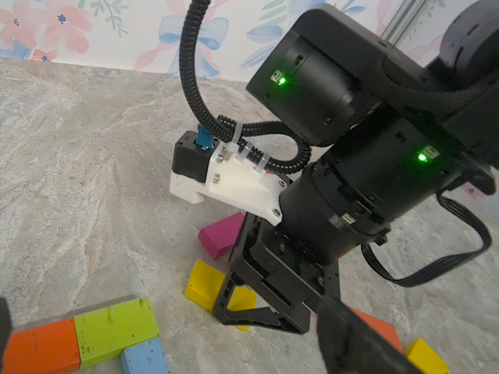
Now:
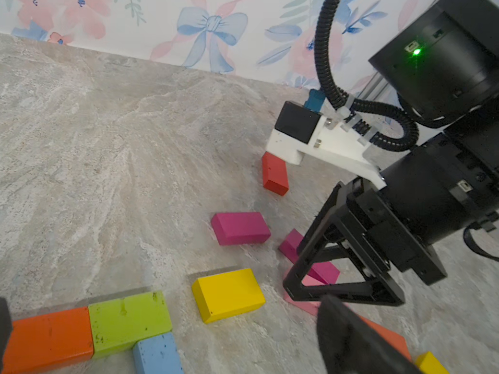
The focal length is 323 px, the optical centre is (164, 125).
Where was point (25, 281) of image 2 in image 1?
[12, 297]
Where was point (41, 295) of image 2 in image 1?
[28, 310]
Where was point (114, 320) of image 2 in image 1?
[100, 329]
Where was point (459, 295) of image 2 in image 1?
[451, 279]
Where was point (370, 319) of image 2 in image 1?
[361, 310]
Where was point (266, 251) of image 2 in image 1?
hidden
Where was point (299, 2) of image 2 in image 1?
[277, 3]
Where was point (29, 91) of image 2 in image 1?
[13, 110]
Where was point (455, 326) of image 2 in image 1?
[447, 310]
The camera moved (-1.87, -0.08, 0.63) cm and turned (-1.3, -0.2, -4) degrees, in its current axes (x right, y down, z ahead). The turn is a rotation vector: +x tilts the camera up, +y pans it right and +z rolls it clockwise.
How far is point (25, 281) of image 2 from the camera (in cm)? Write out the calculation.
Match in image 1: (12, 297)
Lens distortion: small, but non-square pixels can throw off triangulation
Estimated depth ≈ 23.9 cm
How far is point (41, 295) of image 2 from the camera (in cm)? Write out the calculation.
Match in image 1: (28, 310)
Lens distortion: small, but non-square pixels can throw off triangulation
Estimated depth ≈ 23.6 cm
